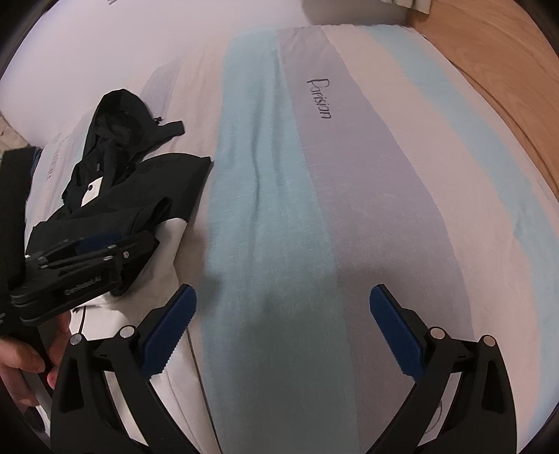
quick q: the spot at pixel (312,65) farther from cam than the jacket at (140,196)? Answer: Yes
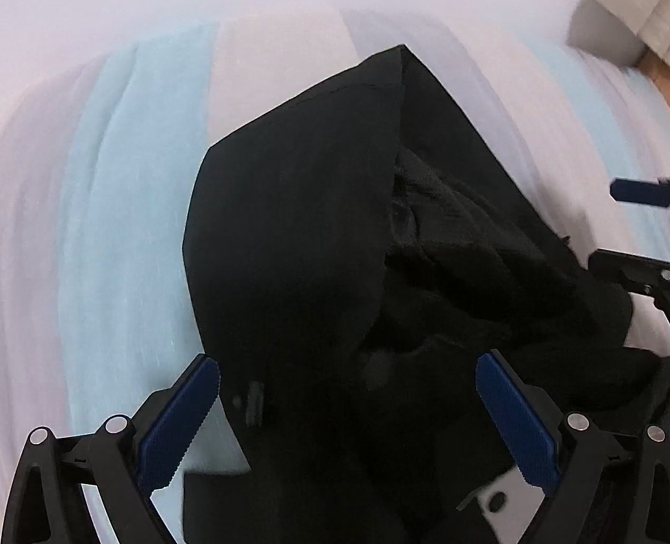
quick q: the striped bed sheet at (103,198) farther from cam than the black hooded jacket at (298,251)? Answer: Yes
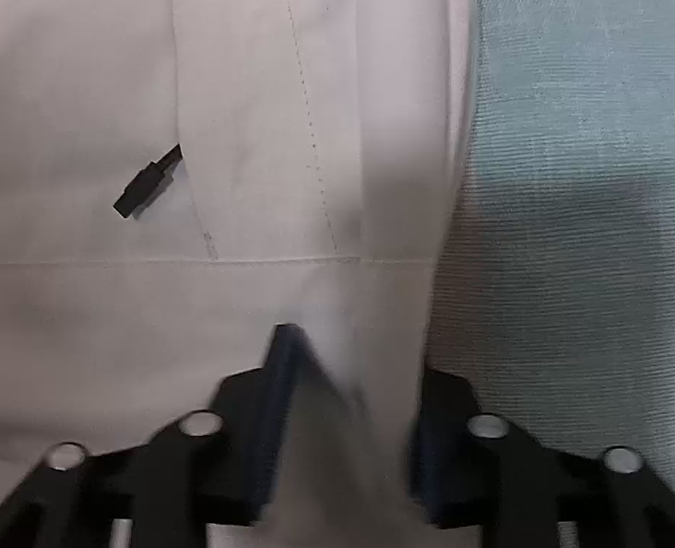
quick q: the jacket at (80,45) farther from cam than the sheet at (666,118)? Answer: Yes
